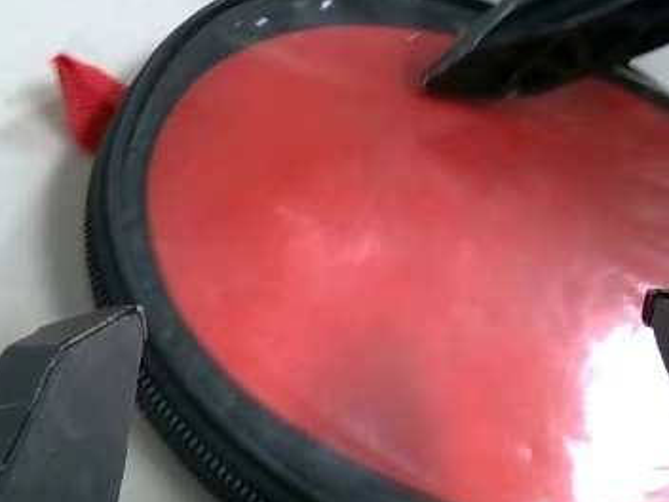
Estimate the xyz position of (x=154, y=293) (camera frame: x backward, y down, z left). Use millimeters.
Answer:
(-137, 8, 33)

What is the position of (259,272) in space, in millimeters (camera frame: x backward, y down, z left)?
(-149, 4, 15)

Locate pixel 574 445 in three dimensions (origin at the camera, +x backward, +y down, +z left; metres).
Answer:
(-0.150, 0.039, -0.048)

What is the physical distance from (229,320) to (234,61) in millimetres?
72

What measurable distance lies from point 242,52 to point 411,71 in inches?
1.82

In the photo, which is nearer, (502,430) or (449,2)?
(502,430)

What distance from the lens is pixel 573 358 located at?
163mm

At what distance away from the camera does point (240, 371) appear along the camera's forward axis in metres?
0.13

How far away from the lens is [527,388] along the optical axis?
155mm

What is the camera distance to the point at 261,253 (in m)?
0.15

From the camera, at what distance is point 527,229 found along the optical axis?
18.1 centimetres

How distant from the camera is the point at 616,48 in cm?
18.4

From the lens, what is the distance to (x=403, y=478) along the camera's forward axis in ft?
0.43

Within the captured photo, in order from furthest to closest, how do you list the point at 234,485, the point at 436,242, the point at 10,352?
the point at 436,242 > the point at 234,485 > the point at 10,352

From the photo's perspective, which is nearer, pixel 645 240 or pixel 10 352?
pixel 10 352

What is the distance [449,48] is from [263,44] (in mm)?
48

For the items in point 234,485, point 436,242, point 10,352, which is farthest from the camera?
point 436,242

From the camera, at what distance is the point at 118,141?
0.505ft

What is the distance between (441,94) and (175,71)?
0.07m

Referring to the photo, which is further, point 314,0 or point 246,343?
point 314,0

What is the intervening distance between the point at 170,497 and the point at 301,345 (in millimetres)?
36

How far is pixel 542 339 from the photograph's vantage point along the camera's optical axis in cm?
16.4

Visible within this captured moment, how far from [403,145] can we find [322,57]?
0.108 feet
